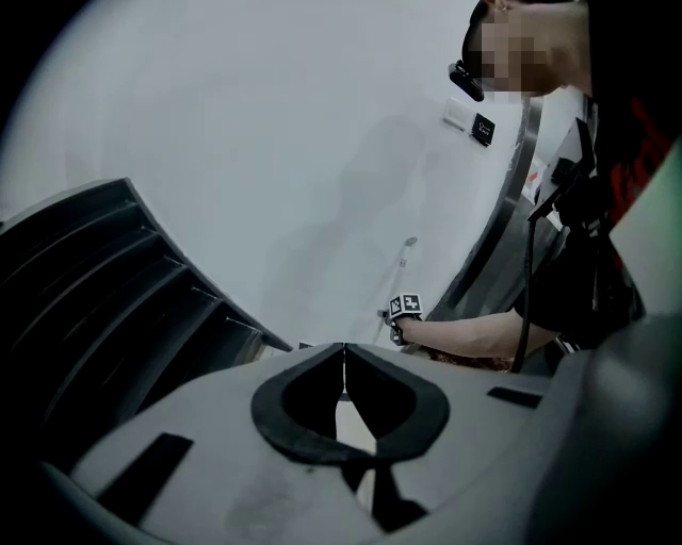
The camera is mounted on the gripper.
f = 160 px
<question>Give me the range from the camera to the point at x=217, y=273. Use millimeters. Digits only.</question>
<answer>725</answer>
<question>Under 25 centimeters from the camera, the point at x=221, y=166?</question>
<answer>No</answer>
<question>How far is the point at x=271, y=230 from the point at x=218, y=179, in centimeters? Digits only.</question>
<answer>30.4</answer>
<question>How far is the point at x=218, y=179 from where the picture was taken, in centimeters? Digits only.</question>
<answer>48.8</answer>
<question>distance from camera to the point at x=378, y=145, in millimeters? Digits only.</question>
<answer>415</answer>
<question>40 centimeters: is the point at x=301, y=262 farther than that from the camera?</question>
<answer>Yes</answer>
